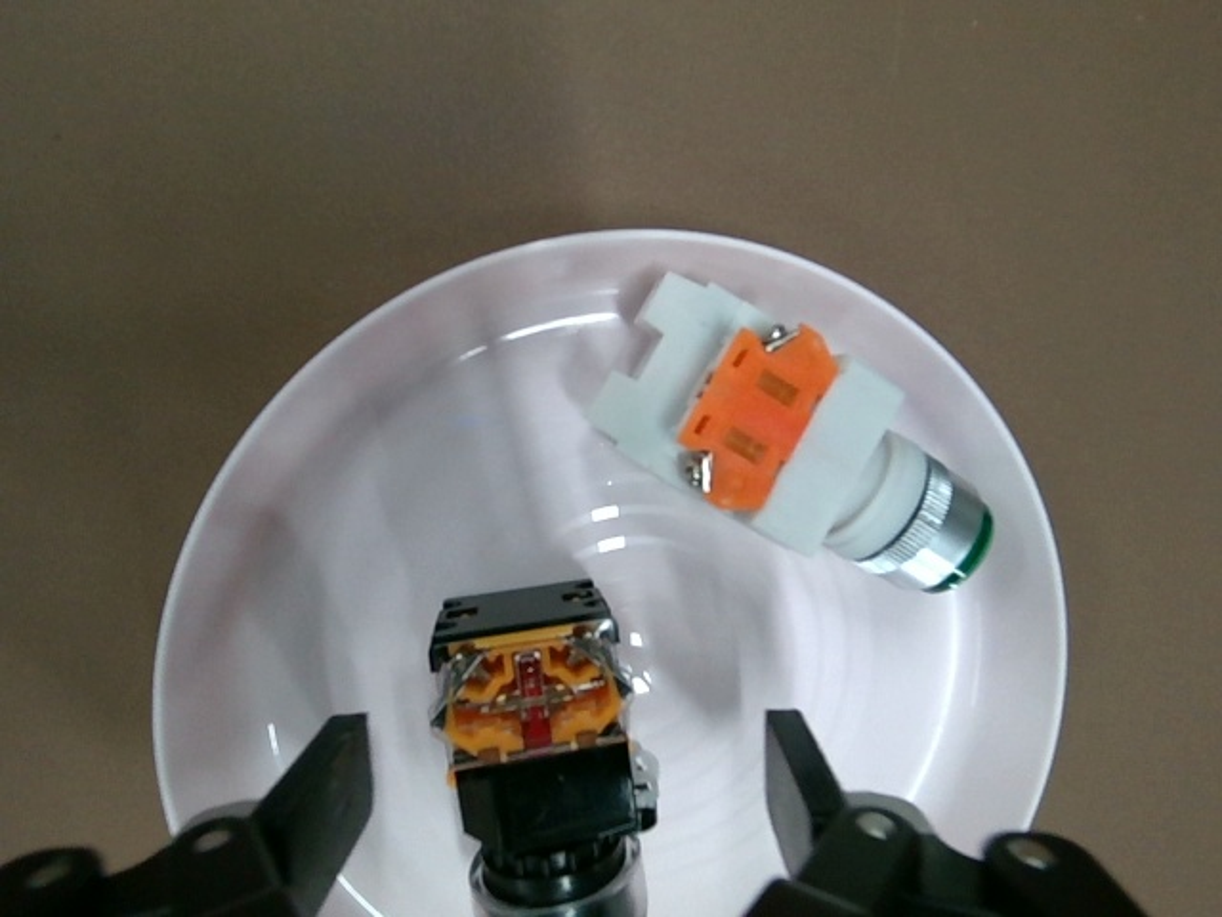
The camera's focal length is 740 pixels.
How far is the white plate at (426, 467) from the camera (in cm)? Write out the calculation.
Physical span ≈ 17.6 cm
Edge pixels: (176, 574), (1058, 574)
Apparent span = 1058 - 176 = 882 px
Distance from the camera = focal length · physical span / apparent span = 740 · 17.6 / 882 = 14.8 cm
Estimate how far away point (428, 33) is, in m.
0.141
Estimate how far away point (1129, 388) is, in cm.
17.6
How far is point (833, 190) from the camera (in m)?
0.158
